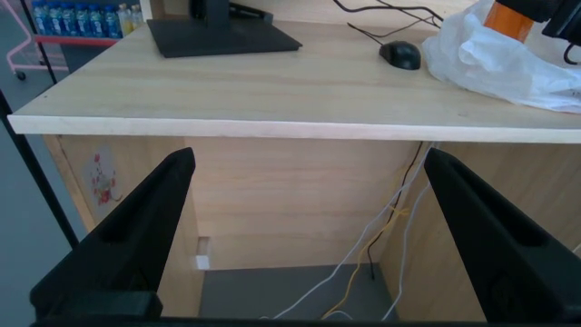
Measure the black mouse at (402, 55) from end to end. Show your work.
Real span ≈ 6.6 cm
Opposite edges: (379, 55), (420, 55)
Apparent span = 420 - 379 = 41 px
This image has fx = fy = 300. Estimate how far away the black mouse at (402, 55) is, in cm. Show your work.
Depth = focal length × real span / apparent span = 300 × 6.6 / 41 = 48.3 cm
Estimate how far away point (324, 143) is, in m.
0.874
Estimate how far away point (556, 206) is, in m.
0.561
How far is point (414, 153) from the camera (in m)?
0.926
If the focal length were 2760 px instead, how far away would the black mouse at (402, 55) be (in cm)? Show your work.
Depth = focal length × real span / apparent span = 2760 × 6.6 / 41 = 444.3 cm
